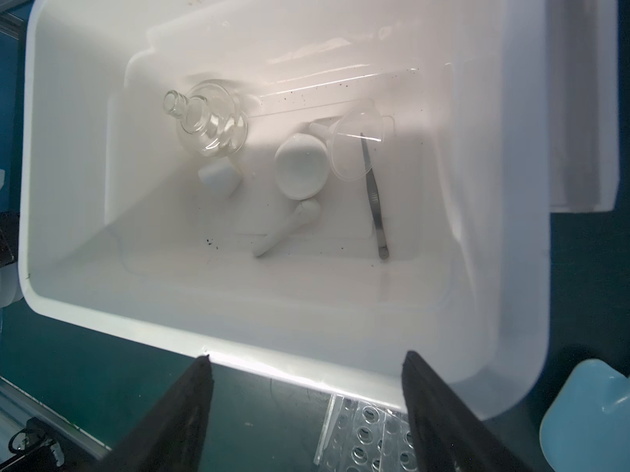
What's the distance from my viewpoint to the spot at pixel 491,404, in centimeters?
9.4 cm

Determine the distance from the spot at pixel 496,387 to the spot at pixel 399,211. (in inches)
7.3 in

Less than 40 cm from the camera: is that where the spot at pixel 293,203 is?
yes

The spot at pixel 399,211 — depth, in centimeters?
26.3 cm

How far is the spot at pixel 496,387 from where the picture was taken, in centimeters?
9.4 cm

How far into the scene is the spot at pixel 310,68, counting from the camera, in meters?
0.266 m

